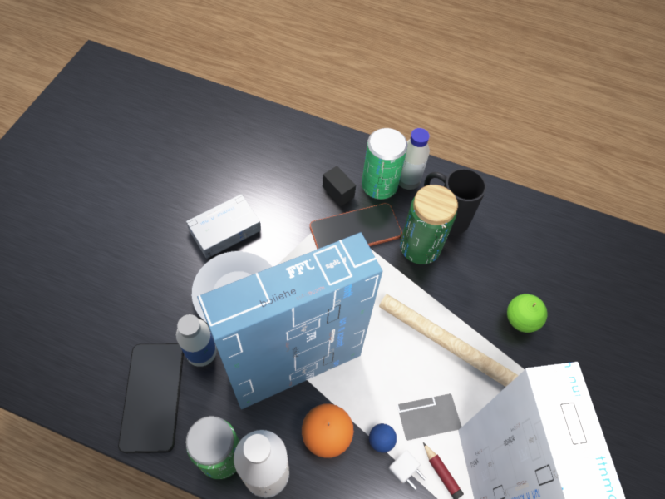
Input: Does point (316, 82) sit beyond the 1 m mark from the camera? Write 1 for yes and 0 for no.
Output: 1
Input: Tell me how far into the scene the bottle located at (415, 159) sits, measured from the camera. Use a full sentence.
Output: From the lens, the bottle located at (415, 159) is about 0.982 m away.
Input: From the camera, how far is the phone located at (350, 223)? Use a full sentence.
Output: The depth of the phone located at (350, 223) is 1.008 m.
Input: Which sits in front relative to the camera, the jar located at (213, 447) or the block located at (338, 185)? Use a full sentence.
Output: Of the jar located at (213, 447) and the block located at (338, 185), nearest the camera position is the jar.
